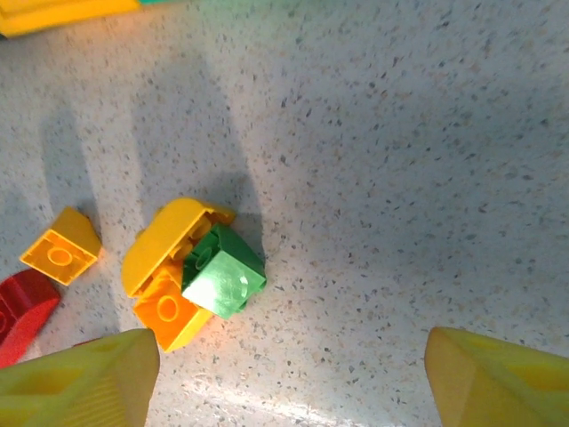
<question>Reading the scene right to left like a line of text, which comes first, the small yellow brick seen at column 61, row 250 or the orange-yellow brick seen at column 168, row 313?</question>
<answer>the orange-yellow brick</answer>
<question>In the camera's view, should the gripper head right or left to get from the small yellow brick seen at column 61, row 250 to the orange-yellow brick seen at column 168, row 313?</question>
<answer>right</answer>
